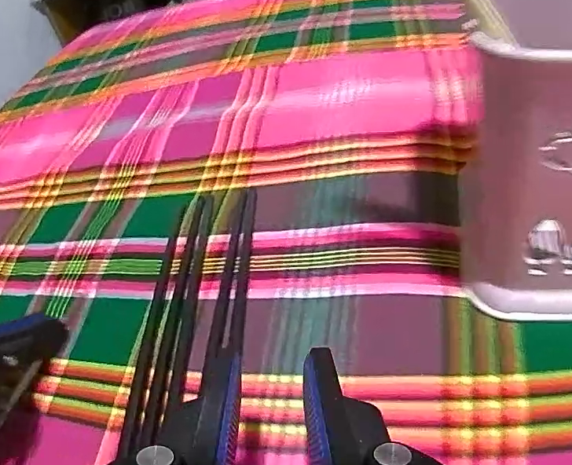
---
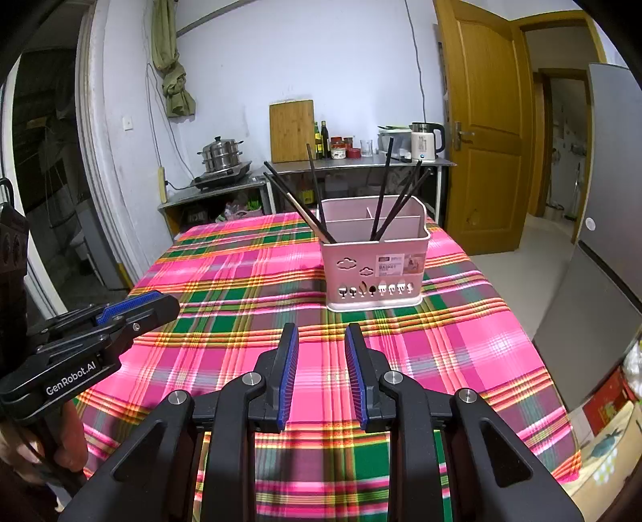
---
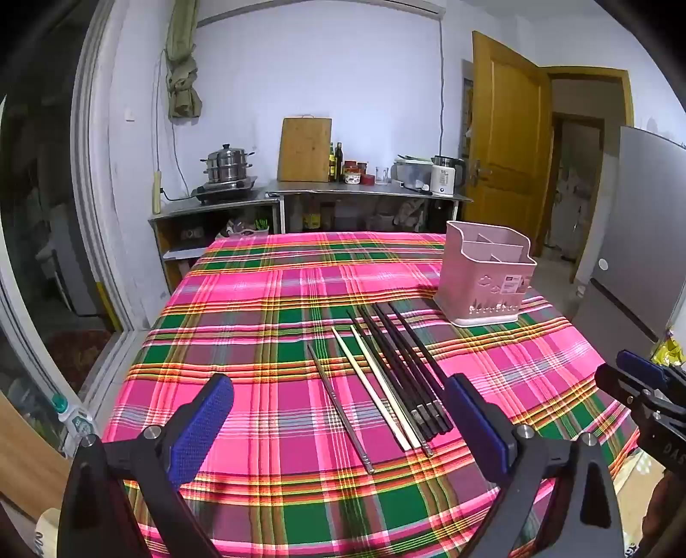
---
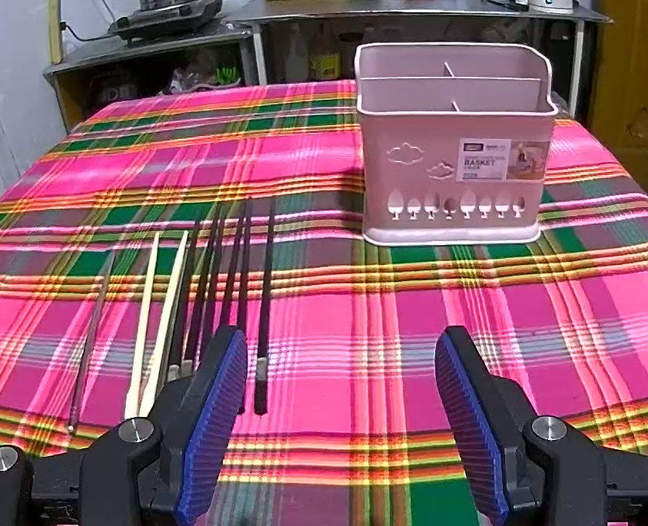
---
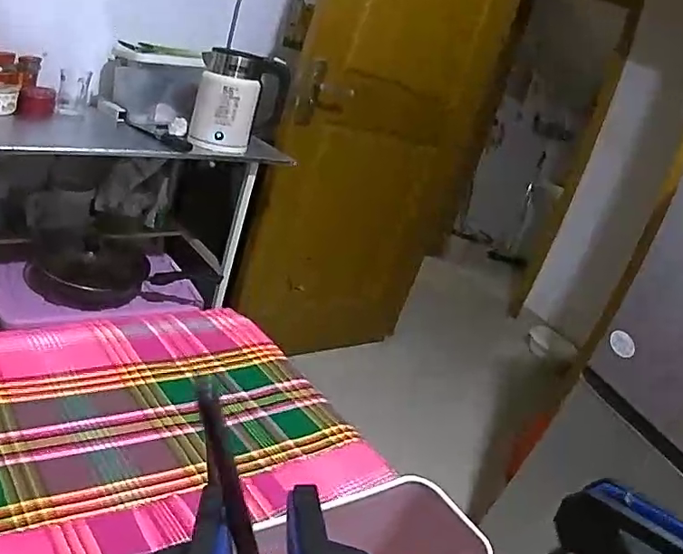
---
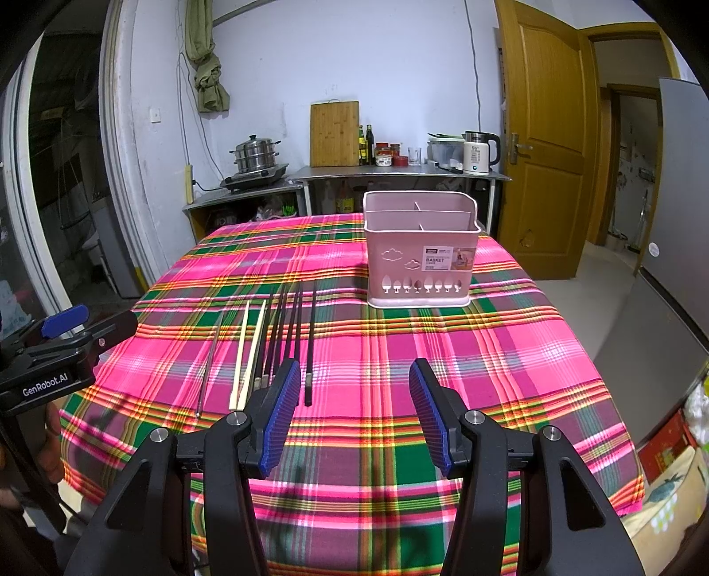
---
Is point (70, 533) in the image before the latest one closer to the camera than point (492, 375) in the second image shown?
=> no
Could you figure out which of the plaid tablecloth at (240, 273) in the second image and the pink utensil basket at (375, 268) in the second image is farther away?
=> the plaid tablecloth
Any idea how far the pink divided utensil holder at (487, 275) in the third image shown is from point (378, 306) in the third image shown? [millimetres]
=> 176mm
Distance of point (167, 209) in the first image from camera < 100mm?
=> no
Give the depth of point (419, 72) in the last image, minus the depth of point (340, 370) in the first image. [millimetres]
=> 1089mm
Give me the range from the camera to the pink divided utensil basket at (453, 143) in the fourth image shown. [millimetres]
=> 320mm
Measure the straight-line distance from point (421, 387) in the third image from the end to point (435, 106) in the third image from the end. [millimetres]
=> 214mm
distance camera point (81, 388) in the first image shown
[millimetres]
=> 200mm
